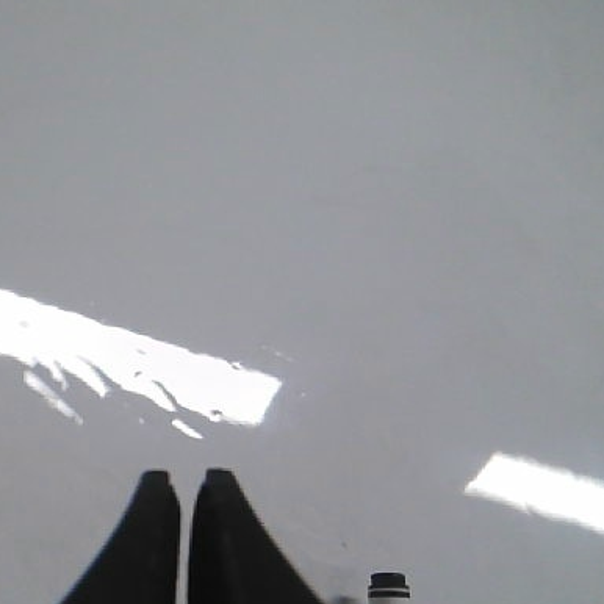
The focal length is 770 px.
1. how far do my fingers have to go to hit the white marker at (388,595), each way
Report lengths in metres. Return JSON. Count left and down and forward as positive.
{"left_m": -0.075, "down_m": 0.126, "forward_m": 0.130}
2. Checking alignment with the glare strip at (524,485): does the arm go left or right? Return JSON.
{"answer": "right"}
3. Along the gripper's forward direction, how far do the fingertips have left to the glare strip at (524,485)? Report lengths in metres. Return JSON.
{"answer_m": 0.215}
